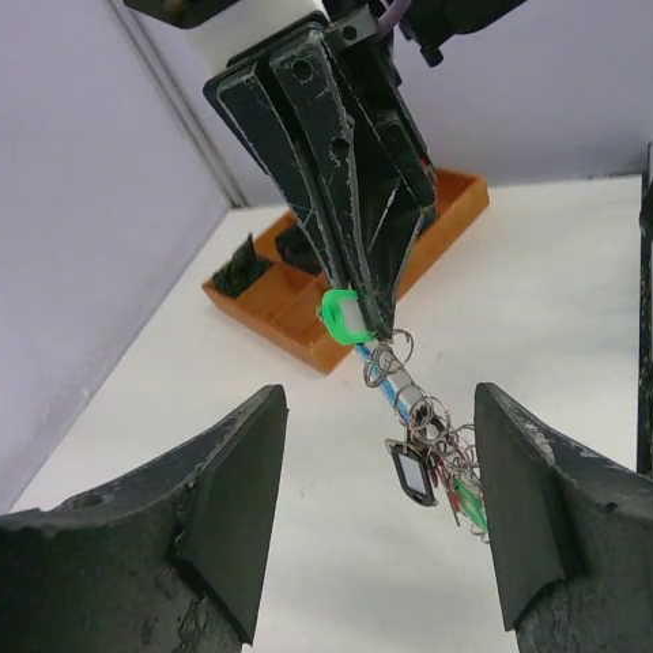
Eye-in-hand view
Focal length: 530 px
If this photo were rotated 180 degrees, which side of the green-tagged key at (467, 495) would the green tag at (340, 306) be on: right or left?
A) right
B) left
A
From the camera's view, which side of the green-tagged key at (467, 495) faces away from the green tag at (340, 306), right or left, so a sideways reach there won't hit the green tag at (340, 306)?
A) right
B) left
A
Once the picture is rotated 180 degrees, which would have the smaller top-origin y pixel value, the green tag at (340, 306) or the green-tagged key at (467, 495)?
A) the green-tagged key
B) the green tag
A
